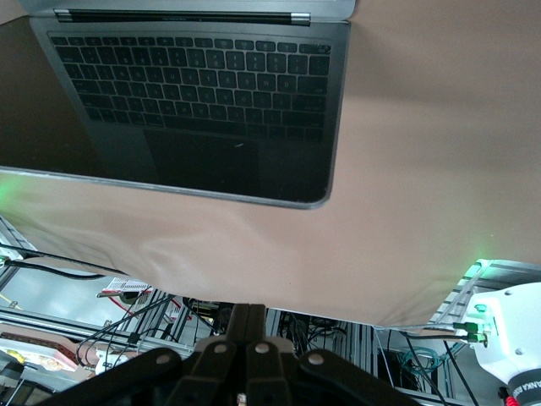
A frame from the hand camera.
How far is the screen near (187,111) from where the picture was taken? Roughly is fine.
0.18 m.
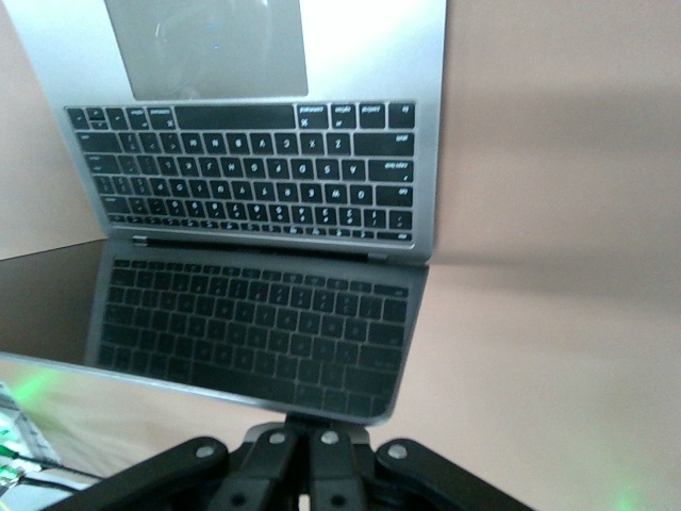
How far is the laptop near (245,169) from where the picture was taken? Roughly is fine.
0.31 m.
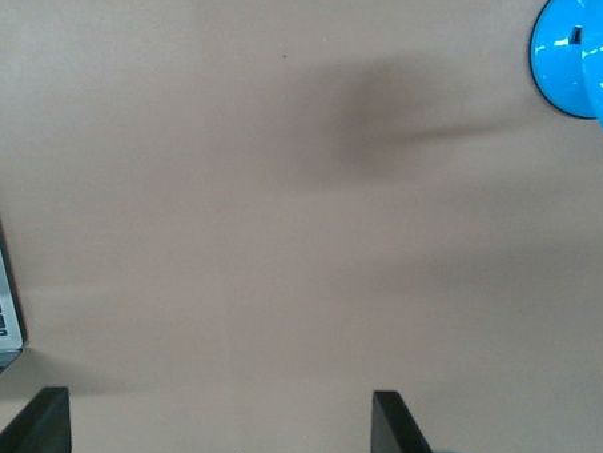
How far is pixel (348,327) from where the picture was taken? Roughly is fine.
0.59 m.
